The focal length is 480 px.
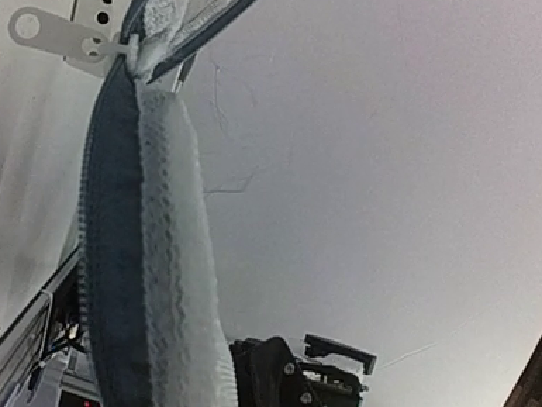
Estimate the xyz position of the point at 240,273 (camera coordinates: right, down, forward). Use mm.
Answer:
(-52, 119, 807)

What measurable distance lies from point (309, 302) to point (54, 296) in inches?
18.45

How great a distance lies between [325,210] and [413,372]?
39.2cm

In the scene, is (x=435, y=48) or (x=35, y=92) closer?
(x=35, y=92)

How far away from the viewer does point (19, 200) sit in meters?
0.304

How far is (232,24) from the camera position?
0.727 m

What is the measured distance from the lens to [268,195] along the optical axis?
2.588ft

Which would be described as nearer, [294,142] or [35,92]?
[35,92]

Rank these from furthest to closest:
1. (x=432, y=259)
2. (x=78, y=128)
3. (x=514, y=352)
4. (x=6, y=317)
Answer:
(x=514, y=352) > (x=432, y=259) > (x=78, y=128) > (x=6, y=317)

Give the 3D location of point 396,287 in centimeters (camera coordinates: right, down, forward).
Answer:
(23.1, 15.5, 85.7)

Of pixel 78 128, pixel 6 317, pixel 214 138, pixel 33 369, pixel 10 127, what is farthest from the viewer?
pixel 214 138

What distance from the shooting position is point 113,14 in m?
0.283

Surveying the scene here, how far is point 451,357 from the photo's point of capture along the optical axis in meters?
0.910

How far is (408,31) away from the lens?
774 millimetres

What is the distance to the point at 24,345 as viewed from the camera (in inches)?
16.21

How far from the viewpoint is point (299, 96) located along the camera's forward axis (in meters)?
0.766

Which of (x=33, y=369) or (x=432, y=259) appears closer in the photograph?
(x=33, y=369)

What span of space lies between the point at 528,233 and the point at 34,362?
89.8cm

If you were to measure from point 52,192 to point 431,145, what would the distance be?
2.110ft

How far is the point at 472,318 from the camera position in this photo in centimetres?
90.0

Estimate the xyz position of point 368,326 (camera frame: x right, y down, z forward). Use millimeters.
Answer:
(182, 227, 864)

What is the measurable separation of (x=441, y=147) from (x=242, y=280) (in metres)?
0.421

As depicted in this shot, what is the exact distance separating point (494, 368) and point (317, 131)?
0.652m
